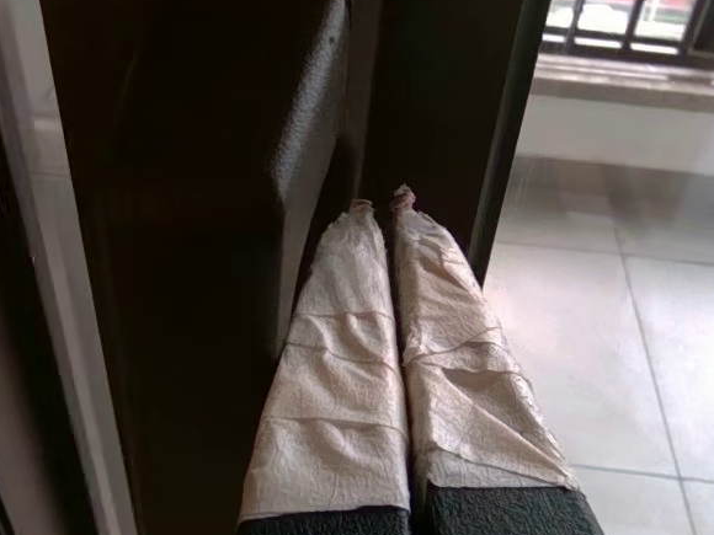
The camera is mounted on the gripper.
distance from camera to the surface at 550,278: 1.6 m
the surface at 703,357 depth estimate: 1.5 m
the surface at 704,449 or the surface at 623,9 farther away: The surface at 623,9
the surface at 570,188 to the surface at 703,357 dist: 0.5 m
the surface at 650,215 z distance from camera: 1.8 m
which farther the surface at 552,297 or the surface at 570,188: The surface at 570,188
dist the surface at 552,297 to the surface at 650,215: 0.4 m
